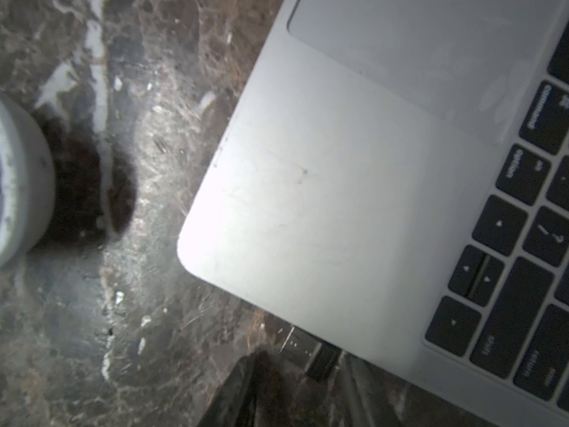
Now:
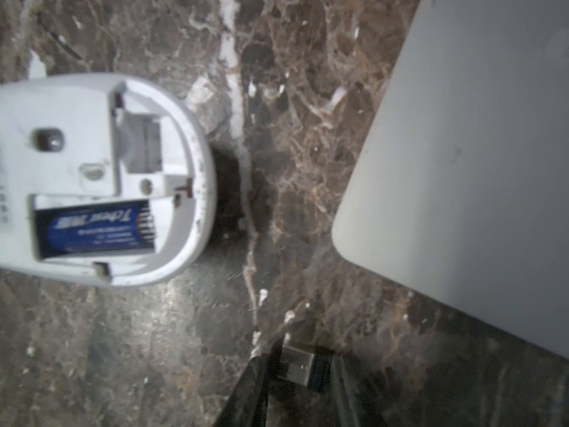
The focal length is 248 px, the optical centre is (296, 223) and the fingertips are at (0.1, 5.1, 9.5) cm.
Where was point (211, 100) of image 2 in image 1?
[74, 90]
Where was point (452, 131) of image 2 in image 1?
[304, 149]
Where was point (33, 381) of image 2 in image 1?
out of view
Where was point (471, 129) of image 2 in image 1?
[322, 149]
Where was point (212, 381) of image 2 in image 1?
[60, 385]
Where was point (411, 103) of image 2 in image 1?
[267, 116]
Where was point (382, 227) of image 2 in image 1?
[231, 239]
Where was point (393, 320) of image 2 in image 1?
[250, 329]
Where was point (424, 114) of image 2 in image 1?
[279, 129]
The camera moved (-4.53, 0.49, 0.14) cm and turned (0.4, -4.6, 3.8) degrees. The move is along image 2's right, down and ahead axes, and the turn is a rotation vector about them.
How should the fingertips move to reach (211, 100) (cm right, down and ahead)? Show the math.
Same point in image 1: (74, 90)
Lens distortion: small
Without the rotation = (74, 90) rotated by (-0.4, 4.6, -3.8) degrees = (101, 114)
Shift in x = 101 - 211 = -110 px
Pixels from centre = 101 - 296 = -195 px
Depth = (focal length * move right - pixels from centre * move ahead) / shift = (248 * (-4.53) - (-195) * 0.14) / (-110) = (-1123.44 - (-27.3)) / (-110) = -1096.14 / (-110) = 10.0 cm
Right of the camera ~ -3.4 cm
Down from the camera ~ -4.6 cm
From the fingertips = (right, down, depth) - fingertips = (-3.4, -4.6, 10.0) - (0.1, 5.1, 9.5) = (-3.5, -9.7, 0.5) cm
Between the fingers? no
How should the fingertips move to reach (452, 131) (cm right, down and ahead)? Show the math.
Same point in image 1: (304, 149)
Lens distortion: small
Without the rotation = (304, 149) rotated by (-0.4, 4.6, -3.8) degrees = (319, 149)
Shift in x = 319 - 452 = -133 px
Pixels from centre = 319 - 296 = 23 px
Depth = (focal length * move right - pixels from centre * move ahead) / shift = (248 * (-4.53) - 23 * 0.14) / (-133) = (-1123.44 - 3.22) / (-133) = -1126.66 / (-133) = 8.5 cm
Right of the camera ~ 5.4 cm
Down from the camera ~ -2.9 cm
From the fingertips = (right, down, depth) - fingertips = (5.4, -2.9, 8.5) - (0.1, 5.1, 9.5) = (5.3, -8.0, -1.0) cm
Between the fingers? no
